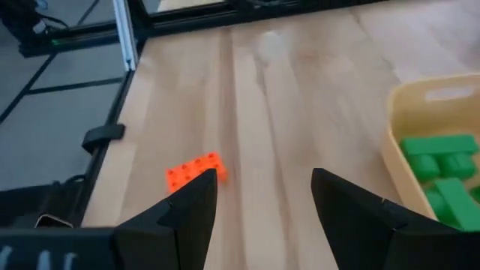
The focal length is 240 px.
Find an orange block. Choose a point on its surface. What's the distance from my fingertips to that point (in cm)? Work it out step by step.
Where the fingertips would meet: at (264, 177), depth ≈ 10.9 cm
Orange block: at (181, 175), depth ≈ 26.1 cm
Forward = object depth − fingertip depth = 26.1 − 10.9 = 15.2 cm
Right of the fingertips ≈ -7.5 cm
Down from the fingertips ≈ 2.3 cm
Distance = √(forward² + right² + down²) = √(15.2² + (-7.5)² + 2.3²) = 17.1 cm
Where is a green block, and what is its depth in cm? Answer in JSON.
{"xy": [452, 143], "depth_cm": 22.6}
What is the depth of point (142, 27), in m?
0.49
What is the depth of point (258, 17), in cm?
48.2
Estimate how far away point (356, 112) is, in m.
0.30
